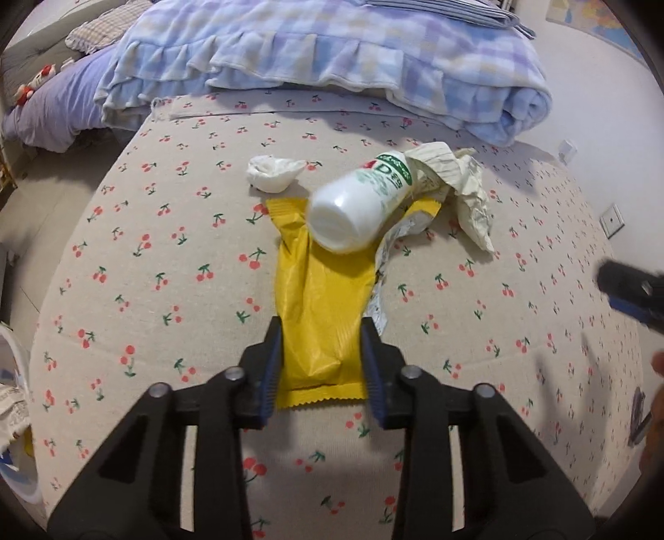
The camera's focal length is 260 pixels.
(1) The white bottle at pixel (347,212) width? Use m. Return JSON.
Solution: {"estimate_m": 0.03}
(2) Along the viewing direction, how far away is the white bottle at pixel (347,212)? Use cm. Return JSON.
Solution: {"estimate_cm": 12}
